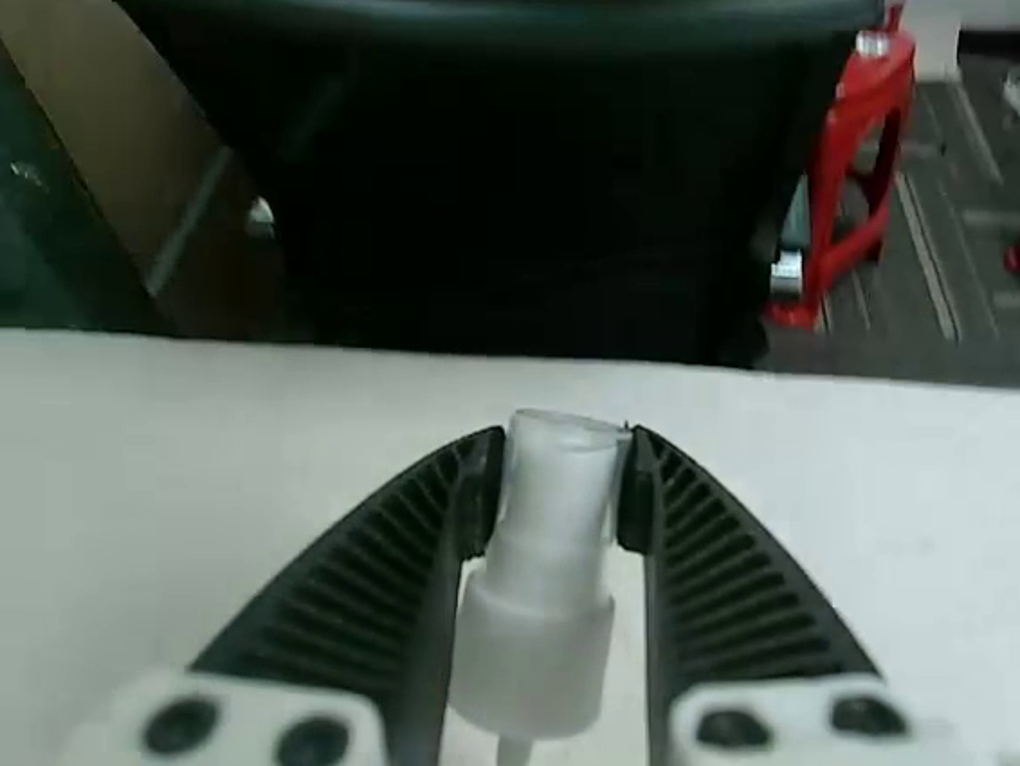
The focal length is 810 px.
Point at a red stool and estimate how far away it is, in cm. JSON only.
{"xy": [874, 91], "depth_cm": 113.4}
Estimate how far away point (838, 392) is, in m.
0.472
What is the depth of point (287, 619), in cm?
8.9
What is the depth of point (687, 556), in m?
0.105
